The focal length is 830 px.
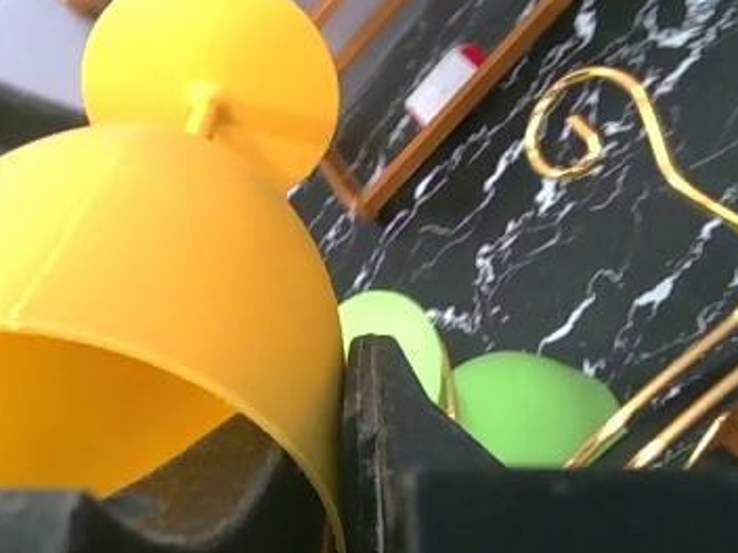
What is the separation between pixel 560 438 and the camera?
38.4 centimetres

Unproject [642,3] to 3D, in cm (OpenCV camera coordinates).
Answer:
(21.2, -21.2, 62.6)

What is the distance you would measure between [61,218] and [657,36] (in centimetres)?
58.9

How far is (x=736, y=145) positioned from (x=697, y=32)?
100 mm

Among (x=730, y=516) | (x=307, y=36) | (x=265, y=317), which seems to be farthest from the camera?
(x=307, y=36)

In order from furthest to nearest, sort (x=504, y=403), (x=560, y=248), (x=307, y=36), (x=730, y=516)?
(x=560, y=248)
(x=504, y=403)
(x=307, y=36)
(x=730, y=516)

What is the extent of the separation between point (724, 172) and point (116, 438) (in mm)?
490

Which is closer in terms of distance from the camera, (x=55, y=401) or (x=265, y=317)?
(x=265, y=317)

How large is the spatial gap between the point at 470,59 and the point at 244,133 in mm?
503

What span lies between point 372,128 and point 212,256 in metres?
0.680

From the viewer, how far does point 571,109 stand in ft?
2.104

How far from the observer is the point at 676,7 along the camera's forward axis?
605 millimetres

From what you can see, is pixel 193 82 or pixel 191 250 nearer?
pixel 191 250

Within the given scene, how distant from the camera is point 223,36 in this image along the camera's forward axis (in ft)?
0.745

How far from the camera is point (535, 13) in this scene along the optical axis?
67.1 centimetres

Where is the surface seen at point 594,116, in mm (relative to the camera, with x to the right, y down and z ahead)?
(173, -123, 625)

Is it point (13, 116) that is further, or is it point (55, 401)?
point (13, 116)

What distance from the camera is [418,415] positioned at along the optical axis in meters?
0.102

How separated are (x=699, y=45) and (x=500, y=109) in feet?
0.552

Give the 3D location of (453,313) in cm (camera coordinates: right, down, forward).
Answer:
(6.8, 2.9, 65.9)

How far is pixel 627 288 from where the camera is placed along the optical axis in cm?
56.6

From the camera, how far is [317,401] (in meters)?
0.112

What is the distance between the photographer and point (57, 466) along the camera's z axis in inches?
6.07
